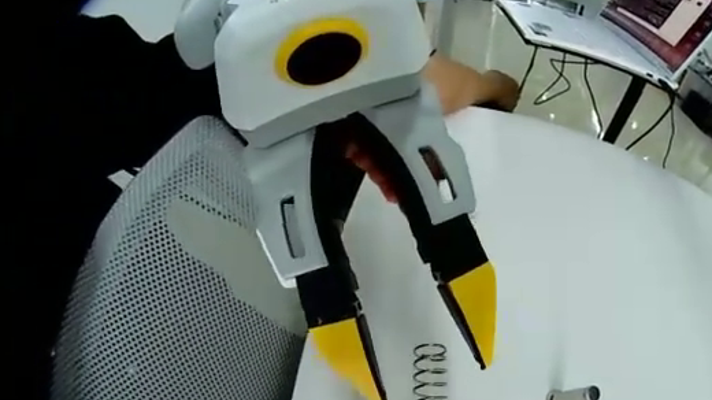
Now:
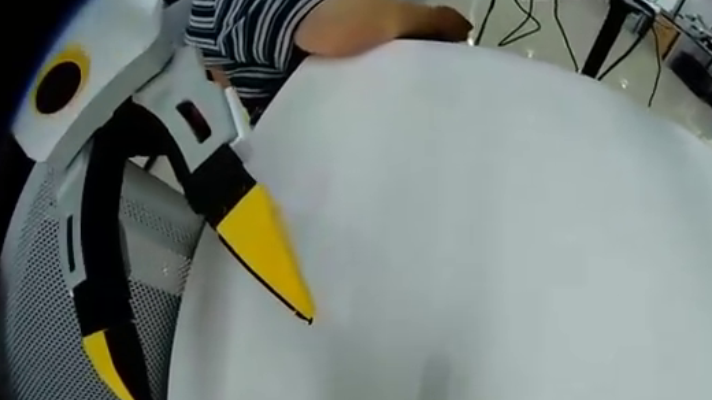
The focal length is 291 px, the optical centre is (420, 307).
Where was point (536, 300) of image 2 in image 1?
[595, 326]
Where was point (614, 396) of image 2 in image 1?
[644, 390]
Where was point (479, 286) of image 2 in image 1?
[563, 317]
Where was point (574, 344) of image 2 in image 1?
[619, 355]
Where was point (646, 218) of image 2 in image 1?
[662, 268]
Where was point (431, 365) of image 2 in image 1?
[537, 367]
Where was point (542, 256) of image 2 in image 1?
[598, 298]
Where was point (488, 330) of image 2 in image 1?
[569, 345]
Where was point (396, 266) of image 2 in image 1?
[511, 301]
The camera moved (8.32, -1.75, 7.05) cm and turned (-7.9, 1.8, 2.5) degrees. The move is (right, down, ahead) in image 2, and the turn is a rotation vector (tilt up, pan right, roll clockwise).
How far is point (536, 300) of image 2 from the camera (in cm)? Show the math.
In image 1: (595, 326)
Lens distortion: too large to triangulate
Depth by eye ≈ 16.5 cm
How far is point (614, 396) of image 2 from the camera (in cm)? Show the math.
In image 1: (644, 390)
Lens distortion: too large to triangulate
Depth by eye ≈ 15.1 cm
